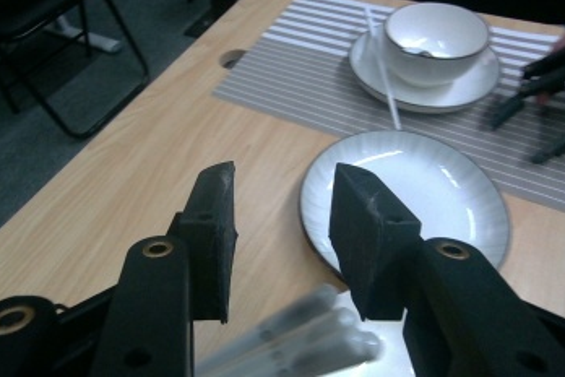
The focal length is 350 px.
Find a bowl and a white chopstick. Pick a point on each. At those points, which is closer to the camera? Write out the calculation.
Bowl: at (437, 34), depth ≈ 44.4 cm
White chopstick: at (367, 10), depth ≈ 50.2 cm
Comparison: 44.4 < 50.2
Answer: bowl
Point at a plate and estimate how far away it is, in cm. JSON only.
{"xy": [434, 177], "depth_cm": 35.5}
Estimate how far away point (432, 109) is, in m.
0.396
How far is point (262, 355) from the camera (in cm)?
12.5
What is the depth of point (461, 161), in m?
0.343
